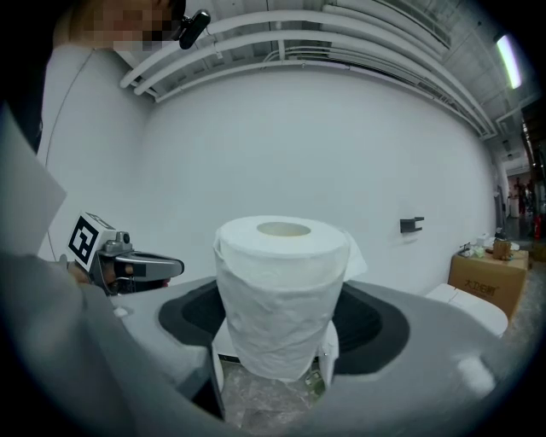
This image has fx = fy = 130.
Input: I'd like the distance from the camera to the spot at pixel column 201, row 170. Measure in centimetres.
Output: 79.0 cm.
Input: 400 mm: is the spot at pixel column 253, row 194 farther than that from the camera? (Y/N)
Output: Y.
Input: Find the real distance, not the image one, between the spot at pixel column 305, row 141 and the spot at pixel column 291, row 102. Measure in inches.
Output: 14.5 in.
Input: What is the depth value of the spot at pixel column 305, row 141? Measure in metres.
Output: 0.771 m.
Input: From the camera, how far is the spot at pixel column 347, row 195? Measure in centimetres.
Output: 74.8 cm.
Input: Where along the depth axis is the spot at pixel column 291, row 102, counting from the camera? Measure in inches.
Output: 30.9 in.
